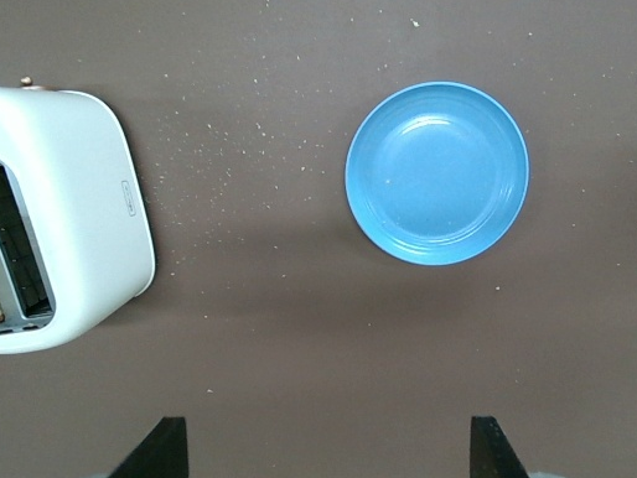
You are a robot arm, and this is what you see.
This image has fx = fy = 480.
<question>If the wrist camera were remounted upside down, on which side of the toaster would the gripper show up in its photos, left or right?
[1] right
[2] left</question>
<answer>[2]</answer>
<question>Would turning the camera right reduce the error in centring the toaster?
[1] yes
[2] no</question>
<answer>[2]</answer>
